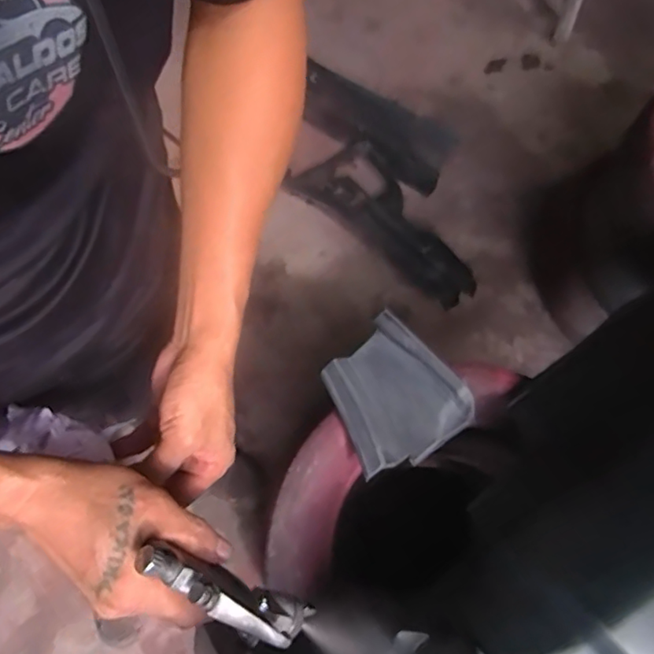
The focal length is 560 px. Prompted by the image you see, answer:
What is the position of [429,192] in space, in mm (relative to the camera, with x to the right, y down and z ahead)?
(275, -362, 1545)

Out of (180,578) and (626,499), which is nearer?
(180,578)

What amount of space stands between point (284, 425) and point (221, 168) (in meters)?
0.891

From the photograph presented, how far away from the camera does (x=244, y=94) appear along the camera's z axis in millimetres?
374

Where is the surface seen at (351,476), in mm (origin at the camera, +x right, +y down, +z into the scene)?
(33, 208, 765)

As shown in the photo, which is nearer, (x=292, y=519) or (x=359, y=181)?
(x=292, y=519)

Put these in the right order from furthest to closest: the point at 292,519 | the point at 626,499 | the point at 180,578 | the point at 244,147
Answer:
the point at 292,519, the point at 626,499, the point at 244,147, the point at 180,578

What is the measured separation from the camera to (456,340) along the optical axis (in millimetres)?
1360

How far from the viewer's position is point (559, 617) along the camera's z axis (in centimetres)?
54.6

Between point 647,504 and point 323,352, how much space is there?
0.813 meters

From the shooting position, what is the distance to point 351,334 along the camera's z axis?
4.440ft

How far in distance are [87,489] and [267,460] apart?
86.1 centimetres

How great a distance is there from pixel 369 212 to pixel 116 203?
1180 millimetres

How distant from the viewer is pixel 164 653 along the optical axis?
3.429ft

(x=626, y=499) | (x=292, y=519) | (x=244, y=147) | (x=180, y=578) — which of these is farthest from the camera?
(x=292, y=519)

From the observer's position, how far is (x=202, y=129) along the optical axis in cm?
39.1

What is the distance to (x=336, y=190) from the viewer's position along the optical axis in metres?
1.570

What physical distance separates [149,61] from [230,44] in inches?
4.64

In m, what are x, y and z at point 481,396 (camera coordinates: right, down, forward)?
(0.222, 0.101, 0.812)

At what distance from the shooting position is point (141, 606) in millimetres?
313

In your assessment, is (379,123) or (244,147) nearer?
(244,147)

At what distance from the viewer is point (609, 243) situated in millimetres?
1128

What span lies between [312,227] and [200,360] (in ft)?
3.714
